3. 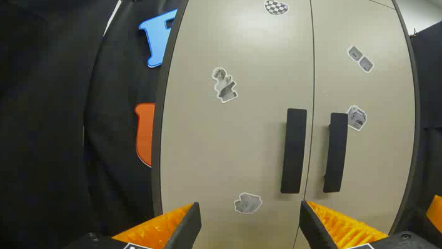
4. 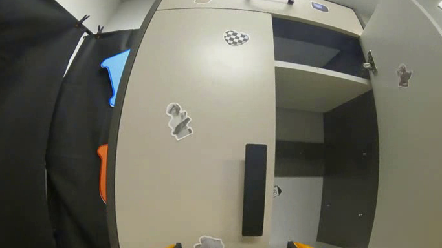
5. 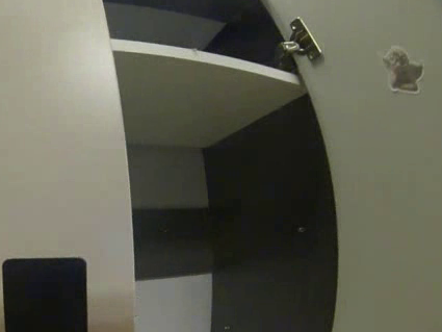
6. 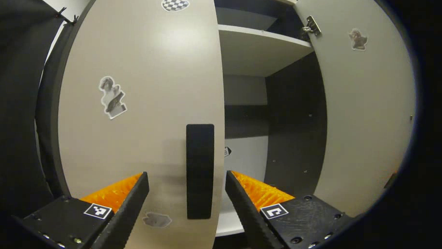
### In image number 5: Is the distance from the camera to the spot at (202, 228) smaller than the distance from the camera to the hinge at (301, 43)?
No.

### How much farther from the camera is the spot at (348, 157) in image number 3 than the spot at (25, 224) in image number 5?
13.9 cm.

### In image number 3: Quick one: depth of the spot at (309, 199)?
28.8 cm.

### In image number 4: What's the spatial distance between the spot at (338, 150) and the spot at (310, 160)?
10.6 cm.

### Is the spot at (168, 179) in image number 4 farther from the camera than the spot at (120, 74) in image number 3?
No.

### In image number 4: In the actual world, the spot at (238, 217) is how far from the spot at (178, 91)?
23.2 cm.

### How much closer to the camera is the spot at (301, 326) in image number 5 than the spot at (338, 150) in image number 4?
15.9 cm.

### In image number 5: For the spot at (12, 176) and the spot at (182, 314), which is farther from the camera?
The spot at (182, 314).

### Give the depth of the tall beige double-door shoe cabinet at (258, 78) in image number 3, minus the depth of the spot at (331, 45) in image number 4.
-14.8 cm.

